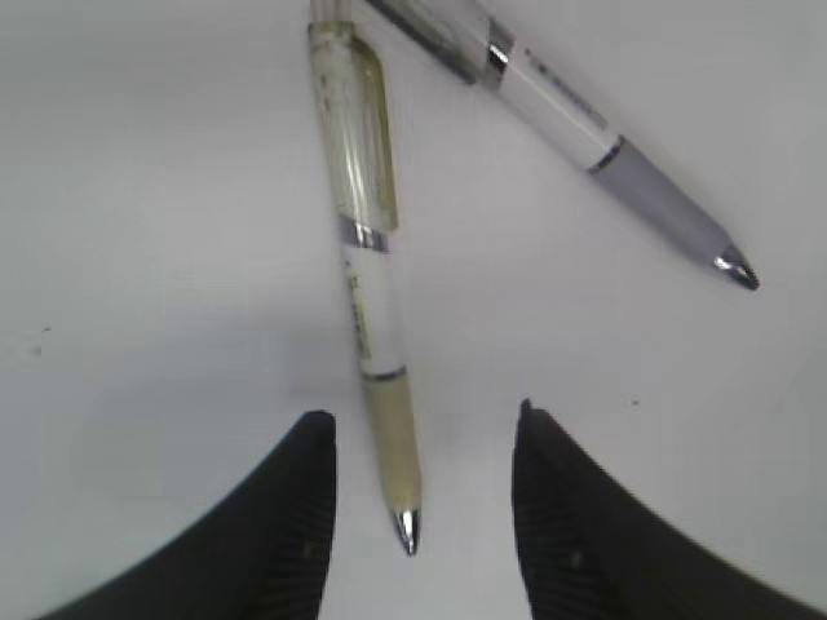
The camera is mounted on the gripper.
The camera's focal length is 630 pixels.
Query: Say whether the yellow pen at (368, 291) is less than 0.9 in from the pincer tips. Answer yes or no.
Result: no
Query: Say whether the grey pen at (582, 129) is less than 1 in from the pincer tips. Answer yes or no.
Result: no
